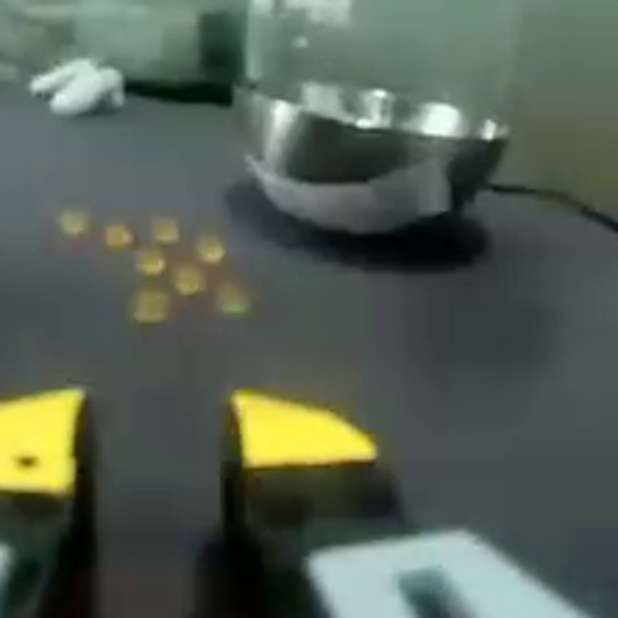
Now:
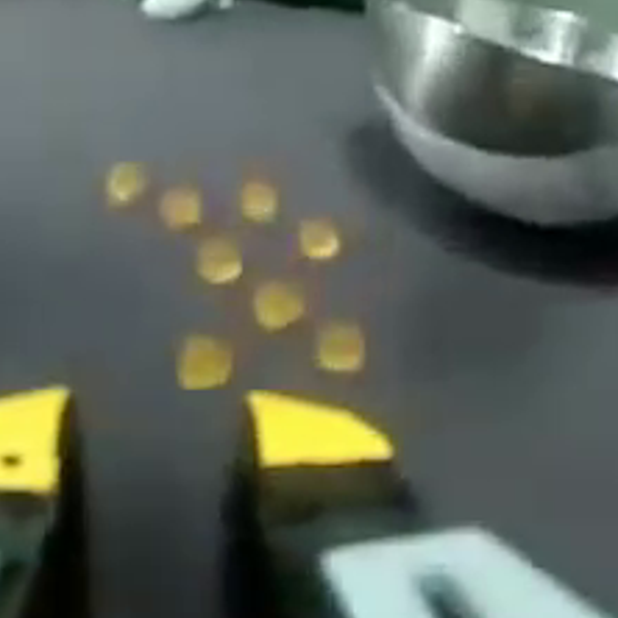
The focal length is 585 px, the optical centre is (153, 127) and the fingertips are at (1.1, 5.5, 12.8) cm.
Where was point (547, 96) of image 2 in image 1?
[365, 148]
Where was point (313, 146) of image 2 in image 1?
[202, 200]
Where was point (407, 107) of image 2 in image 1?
[264, 164]
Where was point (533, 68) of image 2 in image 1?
[357, 132]
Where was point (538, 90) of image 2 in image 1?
[360, 145]
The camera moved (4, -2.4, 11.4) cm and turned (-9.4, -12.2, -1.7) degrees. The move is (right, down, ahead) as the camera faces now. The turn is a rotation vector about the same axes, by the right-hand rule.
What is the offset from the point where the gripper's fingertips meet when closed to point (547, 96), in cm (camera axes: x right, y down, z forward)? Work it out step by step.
Match in image 1: (365, 148)
Lens distortion: too large to triangulate
Depth ≈ 17.0 cm
Right of the camera ≈ 13.7 cm
Down from the camera ≈ -1.1 cm
From the fingertips = (right, down, depth) - fingertips = (13.7, -1.1, 17.0) - (1.1, 5.5, 12.8) = (12.6, -6.6, 4.2) cm
Would closing now pinch that exact spot? no
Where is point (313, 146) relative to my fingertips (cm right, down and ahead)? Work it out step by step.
Match in image 1: (202, 200)
Lens distortion: small
Without the rotation = (202, 200) rotated by (9.4, 12.2, 1.7) degrees = (330, 108)
Parallax in y = 108 - 146 = -38 px
Pixels from centre = 108 - 127 = -19 px
Depth = (focal length * move down - pixels from centre * move ahead) / parallax = (585 * (-2.4) - (-19) * 11.4) / (-38) = (-1404 - (-216.6)) / (-38) = -1187.4 / (-38) = 31.2 cm
Right of the camera ≈ 8.7 cm
Down from the camera ≈ 1.0 cm
From the fingertips = (right, down, depth) - fingertips = (8.7, 1.0, 31.2) - (1.1, 5.5, 12.8) = (7.6, -4.5, 18.4) cm
Would closing now pinch that exact spot? no
